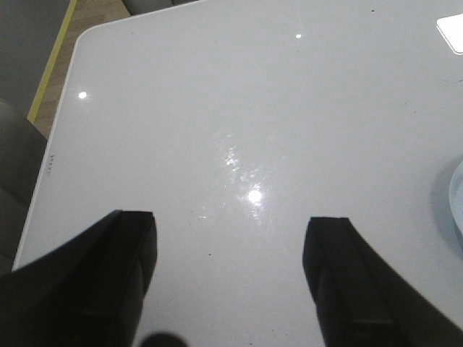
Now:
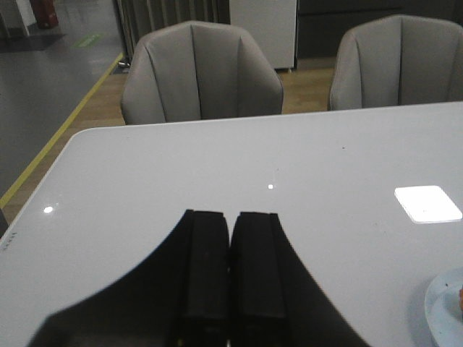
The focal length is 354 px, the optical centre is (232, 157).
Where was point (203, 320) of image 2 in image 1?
on the gripper
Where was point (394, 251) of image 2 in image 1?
[422, 135]
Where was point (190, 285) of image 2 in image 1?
on the gripper
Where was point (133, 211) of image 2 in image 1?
[155, 120]
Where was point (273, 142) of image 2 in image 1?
[291, 15]
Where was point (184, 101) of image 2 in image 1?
out of view
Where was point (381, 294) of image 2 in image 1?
[405, 182]
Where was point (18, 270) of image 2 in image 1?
[66, 190]
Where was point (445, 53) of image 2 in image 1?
out of view
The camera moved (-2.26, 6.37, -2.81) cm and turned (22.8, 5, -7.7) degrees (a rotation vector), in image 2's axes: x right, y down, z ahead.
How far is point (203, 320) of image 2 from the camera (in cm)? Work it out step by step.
Same point in image 1: it moves with the camera, so can't triangulate
Depth by eye ≈ 7.1 cm
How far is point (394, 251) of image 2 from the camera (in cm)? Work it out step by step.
Same point in image 1: (422, 135)
Lens distortion: small
With the camera's turn undone = (422, 135) rotated by (-22.8, -5, 7.7) degrees = (387, 303)
Shift in y = 303 − 251 = 52 px
Pixels from centre = 303 − 157 = 146 px
Depth = (focal length × move down − pixels from centre × move ahead) ÷ shift = (354 × 6.37 − 146 × (-2.81)) ÷ 52 = (2254.98 − (-410.26)) ÷ 52 = 2665.24 ÷ 52 = 51.3 cm
